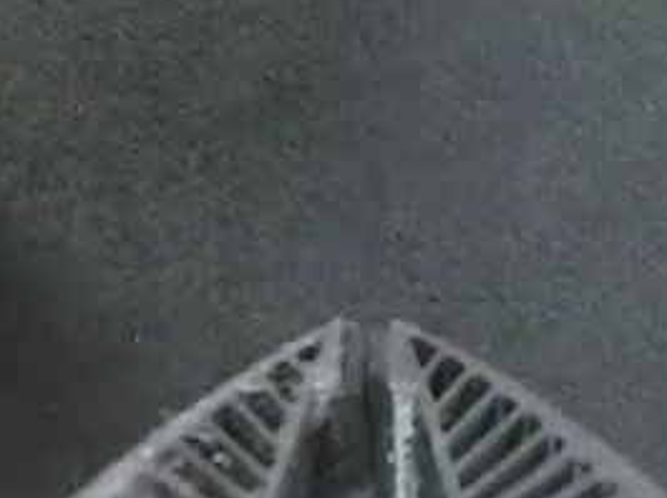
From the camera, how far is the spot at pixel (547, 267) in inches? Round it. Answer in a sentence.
The distance between the camera and the spot at pixel (547, 267) comes out to 10 inches.
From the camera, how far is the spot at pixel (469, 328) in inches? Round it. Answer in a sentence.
The distance between the camera and the spot at pixel (469, 328) comes out to 9 inches.
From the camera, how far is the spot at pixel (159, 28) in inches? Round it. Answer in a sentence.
The distance between the camera and the spot at pixel (159, 28) comes out to 10 inches.
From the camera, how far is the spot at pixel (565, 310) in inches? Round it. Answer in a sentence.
The distance between the camera and the spot at pixel (565, 310) comes out to 9 inches.
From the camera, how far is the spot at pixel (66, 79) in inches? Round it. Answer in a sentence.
The distance between the camera and the spot at pixel (66, 79) comes out to 10 inches.
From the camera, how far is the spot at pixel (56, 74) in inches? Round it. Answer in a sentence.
The distance between the camera and the spot at pixel (56, 74) comes out to 10 inches.
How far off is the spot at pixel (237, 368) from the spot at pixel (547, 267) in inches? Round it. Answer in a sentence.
distance from the spot at pixel (547, 267) to the spot at pixel (237, 368) is roughly 3 inches
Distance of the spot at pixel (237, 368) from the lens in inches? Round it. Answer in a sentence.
The spot at pixel (237, 368) lies at roughly 8 inches from the camera.
